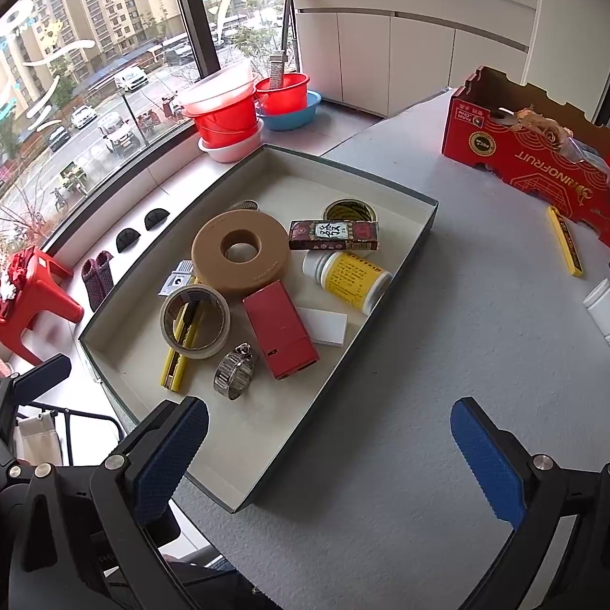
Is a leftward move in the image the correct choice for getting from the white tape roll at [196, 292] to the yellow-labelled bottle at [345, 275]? No
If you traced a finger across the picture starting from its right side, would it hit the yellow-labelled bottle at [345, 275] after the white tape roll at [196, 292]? No
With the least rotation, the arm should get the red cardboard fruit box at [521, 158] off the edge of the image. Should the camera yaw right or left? Left
